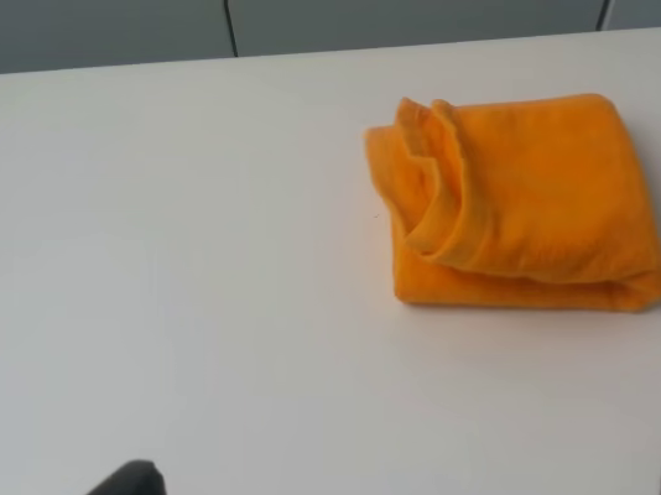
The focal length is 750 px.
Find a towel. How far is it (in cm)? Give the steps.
Pixel: (516, 201)
Edges: (388, 208), (649, 201)
Span in pixels = √((649 - 388)² + (208 - 201)²) = 261 px
Real span ≈ 16.9 cm
Depth = focal length · real span / span in pixels = 750 · 16.9 / 261 = 48.6 cm
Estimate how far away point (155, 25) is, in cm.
77.0
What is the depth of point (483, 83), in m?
0.62
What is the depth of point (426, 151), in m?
0.50
